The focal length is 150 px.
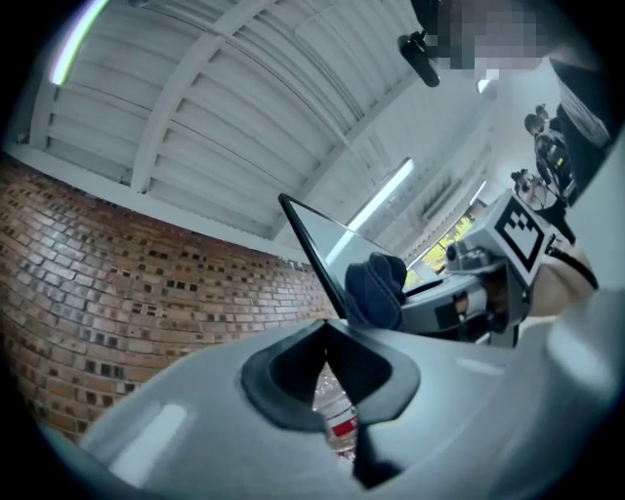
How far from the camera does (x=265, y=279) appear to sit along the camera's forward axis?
43.08 inches

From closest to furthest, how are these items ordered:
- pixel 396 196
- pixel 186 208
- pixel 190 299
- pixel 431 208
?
pixel 190 299 < pixel 186 208 < pixel 396 196 < pixel 431 208

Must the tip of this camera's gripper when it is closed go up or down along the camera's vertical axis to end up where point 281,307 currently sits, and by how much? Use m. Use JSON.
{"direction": "down", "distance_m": 0.363}

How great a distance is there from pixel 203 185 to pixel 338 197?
1.421m

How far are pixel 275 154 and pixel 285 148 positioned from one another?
101mm

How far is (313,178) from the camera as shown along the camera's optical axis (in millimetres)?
1353

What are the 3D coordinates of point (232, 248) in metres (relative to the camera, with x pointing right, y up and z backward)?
(-0.671, 0.007, -1.080)

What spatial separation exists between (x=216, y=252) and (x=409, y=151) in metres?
2.505

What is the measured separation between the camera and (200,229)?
95.9 centimetres

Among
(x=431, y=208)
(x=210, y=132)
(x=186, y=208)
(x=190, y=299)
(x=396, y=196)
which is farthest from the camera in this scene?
(x=431, y=208)

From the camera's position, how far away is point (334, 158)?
4.058ft

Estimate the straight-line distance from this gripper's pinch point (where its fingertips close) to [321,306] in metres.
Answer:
1.307

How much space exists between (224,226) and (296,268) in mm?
804

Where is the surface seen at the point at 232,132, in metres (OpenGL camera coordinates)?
(-0.654, 0.908, -0.873)

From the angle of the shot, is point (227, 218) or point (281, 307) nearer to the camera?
point (281, 307)

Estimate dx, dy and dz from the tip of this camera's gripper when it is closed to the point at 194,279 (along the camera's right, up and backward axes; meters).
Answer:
(-0.701, -0.119, -0.577)

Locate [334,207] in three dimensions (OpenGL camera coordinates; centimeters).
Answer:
(21.4, 52.7, -180.8)

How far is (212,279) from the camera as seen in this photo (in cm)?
77.2

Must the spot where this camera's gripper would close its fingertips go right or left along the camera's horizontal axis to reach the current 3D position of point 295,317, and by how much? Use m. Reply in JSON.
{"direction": "left", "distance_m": 0.169}

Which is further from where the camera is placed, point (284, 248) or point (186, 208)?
point (284, 248)

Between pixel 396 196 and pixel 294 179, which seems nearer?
pixel 294 179

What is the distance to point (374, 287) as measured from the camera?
0.338 ft

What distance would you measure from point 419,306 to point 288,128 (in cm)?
144.3

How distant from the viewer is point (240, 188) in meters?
1.216

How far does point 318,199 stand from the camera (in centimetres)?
163.4

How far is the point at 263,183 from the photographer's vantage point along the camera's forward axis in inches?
50.09

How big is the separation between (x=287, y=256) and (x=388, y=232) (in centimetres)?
212.7
